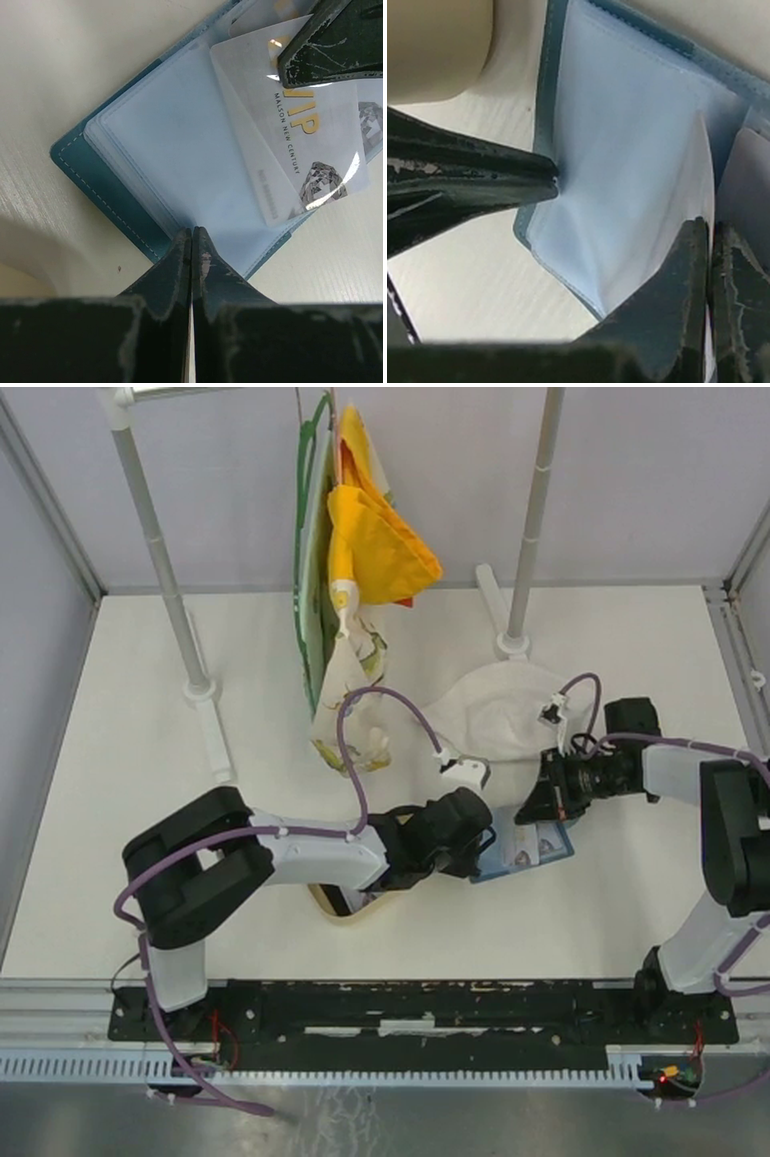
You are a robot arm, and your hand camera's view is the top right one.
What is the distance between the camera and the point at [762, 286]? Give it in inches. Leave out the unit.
3.8
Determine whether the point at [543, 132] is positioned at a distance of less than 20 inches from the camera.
Yes
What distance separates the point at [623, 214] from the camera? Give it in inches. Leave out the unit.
7.4
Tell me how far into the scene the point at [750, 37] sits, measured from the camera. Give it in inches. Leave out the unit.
5.9
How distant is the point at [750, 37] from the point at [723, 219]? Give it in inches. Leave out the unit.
1.8
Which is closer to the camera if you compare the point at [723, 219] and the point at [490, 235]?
point at [723, 219]
